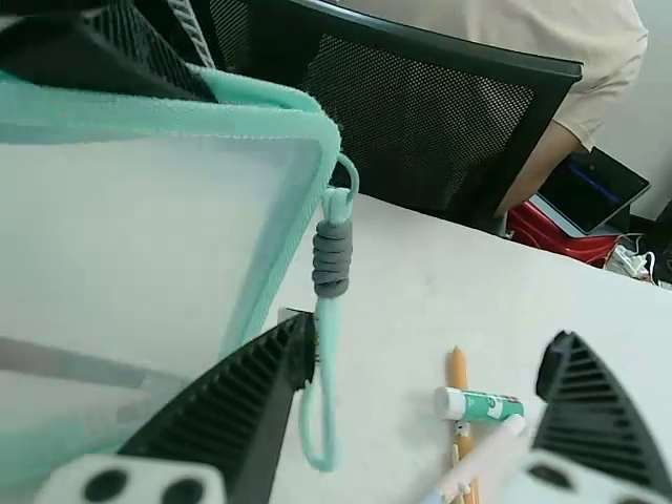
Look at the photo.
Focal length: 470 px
camera to point 479,421 distance pls
No need to be exact.
Answer:
322 millimetres
Point 266,92 and point 400,134: which of them is farther from the lens?
Answer:
point 400,134
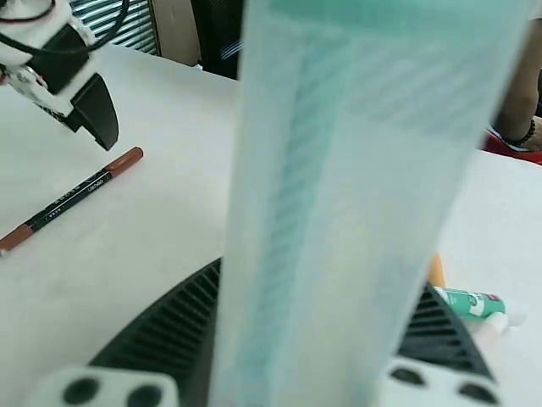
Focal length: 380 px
camera to point 32,212 distance pls
No need to be exact.
Answer:
289 millimetres
Point 471,324 and point 198,152: which of them is farther from the lens?
Answer:
point 198,152
